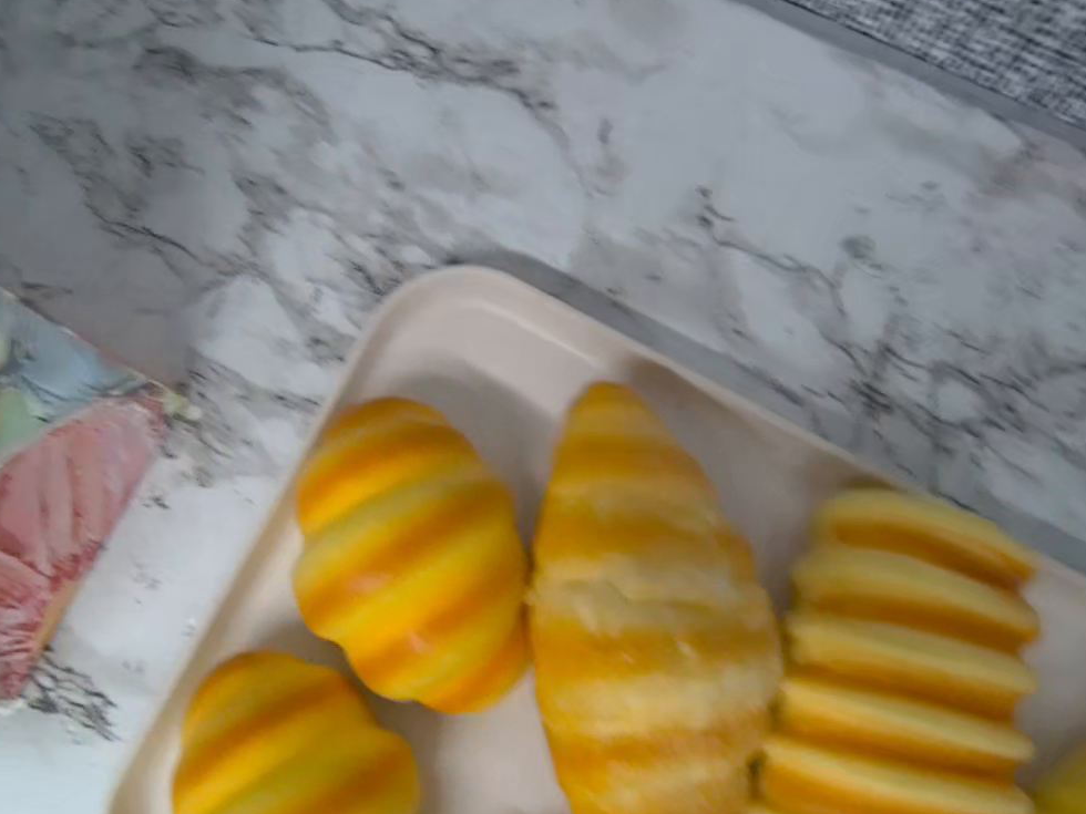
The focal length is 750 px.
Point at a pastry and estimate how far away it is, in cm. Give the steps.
Pixel: (411, 566)
Edges: (300, 558), (525, 553)
Size in pixels = √((525 - 300)² + (558 - 553)²) = 225 px
Physical size ≈ 6.2 cm
Depth = focal length × physical size / size in pixels = 750 × 6.2 / 225 = 20.7 cm
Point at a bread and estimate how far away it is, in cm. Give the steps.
Pixel: (648, 604)
Edges: (536, 681), (781, 658)
Size in pixels = √((781 - 536)² + (681 - 658)²) = 246 px
Physical size ≈ 6.2 cm
Depth = focal length × physical size / size in pixels = 750 × 6.2 / 246 = 18.9 cm
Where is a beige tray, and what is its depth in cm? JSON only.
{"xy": [478, 344], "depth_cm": 25.3}
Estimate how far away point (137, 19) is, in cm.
29.4
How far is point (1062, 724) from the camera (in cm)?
21.7
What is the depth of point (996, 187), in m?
0.252
